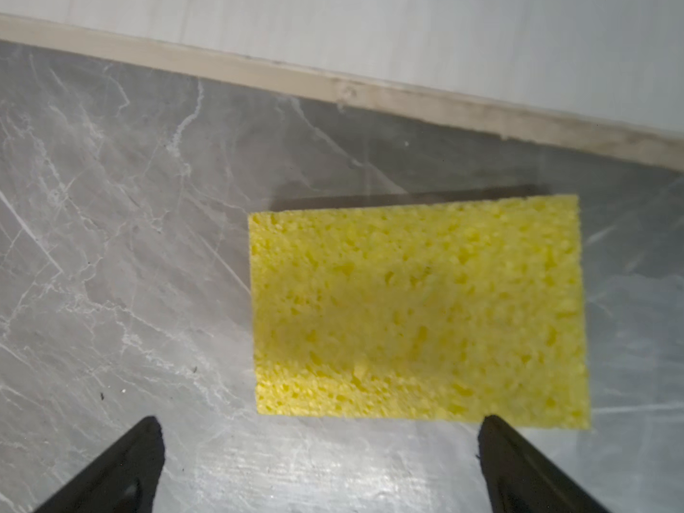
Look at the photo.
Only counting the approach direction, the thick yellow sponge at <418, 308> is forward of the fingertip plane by 3.9 cm.
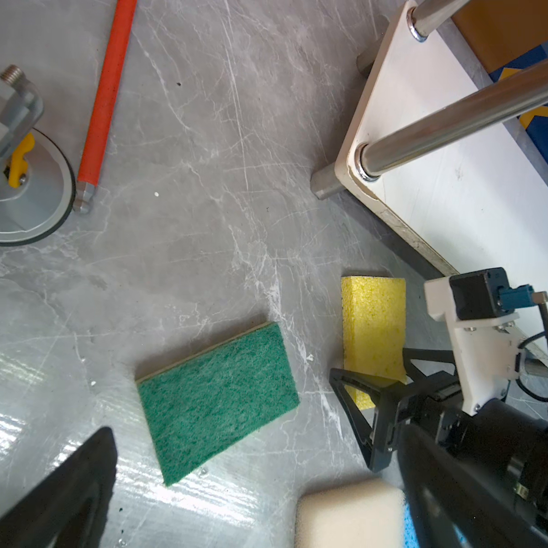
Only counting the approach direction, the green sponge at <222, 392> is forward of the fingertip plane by 10.0 cm.
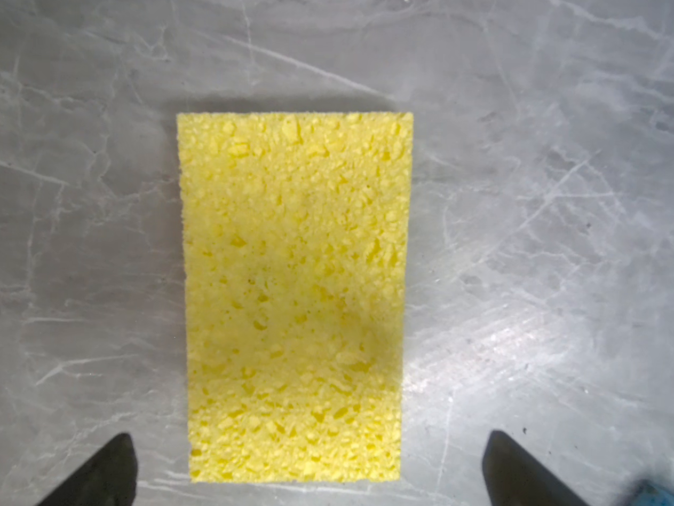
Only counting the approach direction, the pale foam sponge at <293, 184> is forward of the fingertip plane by 5.0 cm.
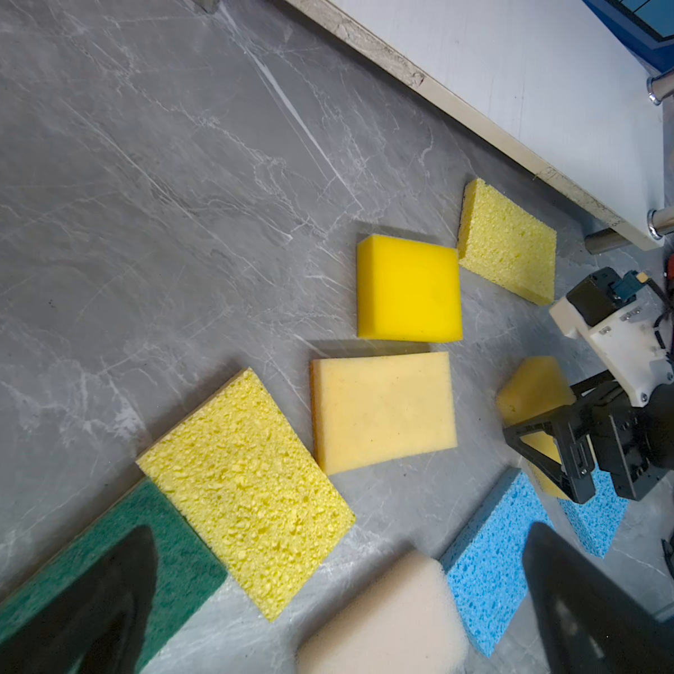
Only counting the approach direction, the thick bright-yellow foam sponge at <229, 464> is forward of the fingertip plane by 9.9 cm.
